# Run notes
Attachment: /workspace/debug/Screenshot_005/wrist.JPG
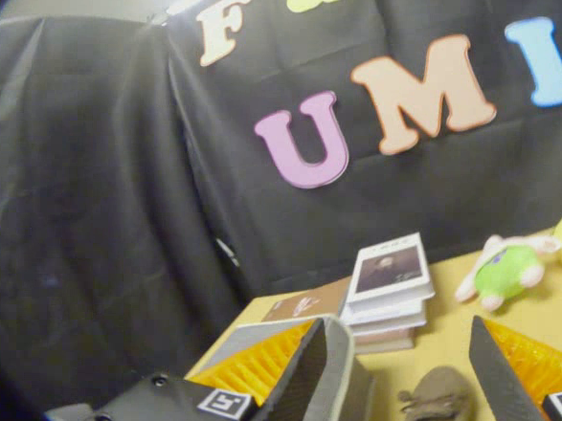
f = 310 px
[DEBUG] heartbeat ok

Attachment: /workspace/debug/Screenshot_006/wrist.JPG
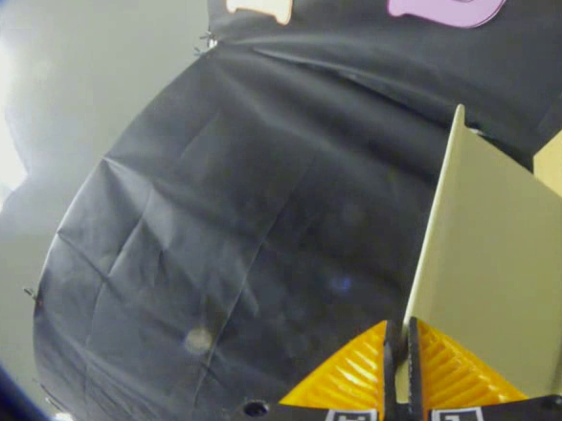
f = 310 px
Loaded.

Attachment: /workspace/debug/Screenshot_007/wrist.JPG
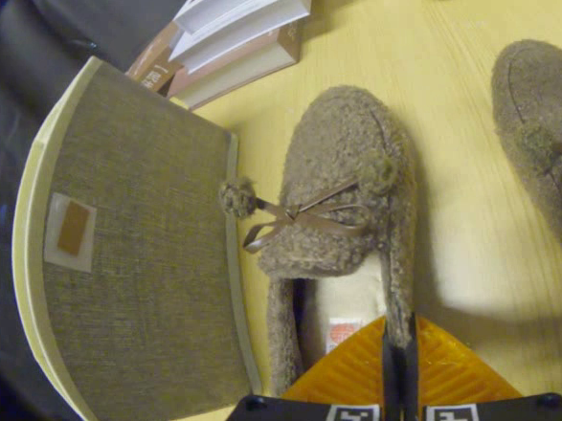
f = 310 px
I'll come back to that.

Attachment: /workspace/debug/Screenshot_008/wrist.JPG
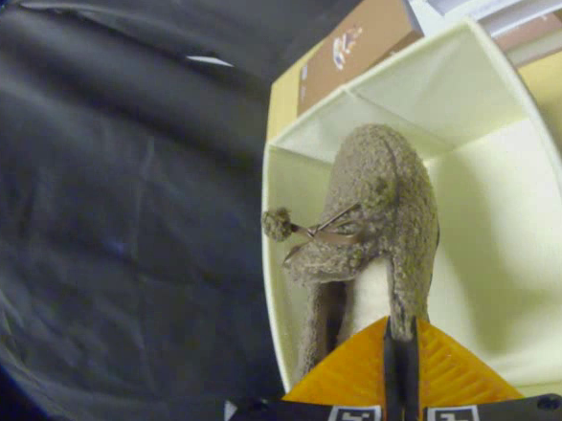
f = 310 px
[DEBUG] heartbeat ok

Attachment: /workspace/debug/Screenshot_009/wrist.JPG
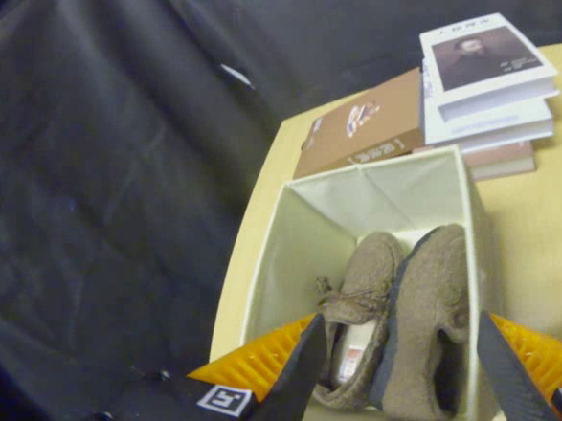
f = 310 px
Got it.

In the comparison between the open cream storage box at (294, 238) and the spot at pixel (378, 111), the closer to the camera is the open cream storage box at (294, 238).
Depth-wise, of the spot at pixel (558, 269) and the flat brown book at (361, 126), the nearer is the spot at pixel (558, 269).
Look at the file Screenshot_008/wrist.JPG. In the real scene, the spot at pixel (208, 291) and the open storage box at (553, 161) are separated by 68.5 cm, point to point.
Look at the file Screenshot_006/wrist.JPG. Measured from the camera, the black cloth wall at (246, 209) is 77.2 cm away.
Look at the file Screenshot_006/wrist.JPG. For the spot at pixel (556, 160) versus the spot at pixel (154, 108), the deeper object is the spot at pixel (154, 108).
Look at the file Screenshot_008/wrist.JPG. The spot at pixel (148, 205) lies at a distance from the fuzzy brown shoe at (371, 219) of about 63.2 cm.
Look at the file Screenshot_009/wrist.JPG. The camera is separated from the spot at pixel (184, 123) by 80.1 cm.
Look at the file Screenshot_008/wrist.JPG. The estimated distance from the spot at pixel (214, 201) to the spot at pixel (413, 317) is 66.1 cm.
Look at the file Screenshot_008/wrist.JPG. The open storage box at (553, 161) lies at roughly 7.7 cm from the camera.
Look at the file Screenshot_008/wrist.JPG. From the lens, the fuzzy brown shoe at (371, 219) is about 13.4 cm away.
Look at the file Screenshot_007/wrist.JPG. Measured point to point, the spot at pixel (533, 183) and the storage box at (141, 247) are 22.9 cm apart.
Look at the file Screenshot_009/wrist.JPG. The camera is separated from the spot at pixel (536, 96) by 27.3 cm.
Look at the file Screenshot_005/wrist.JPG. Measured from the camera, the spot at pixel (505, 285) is 43.9 cm away.
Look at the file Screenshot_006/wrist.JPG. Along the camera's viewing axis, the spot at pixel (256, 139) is 87.0 cm out.
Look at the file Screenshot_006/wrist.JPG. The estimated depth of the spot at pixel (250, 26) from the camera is 101.9 cm.
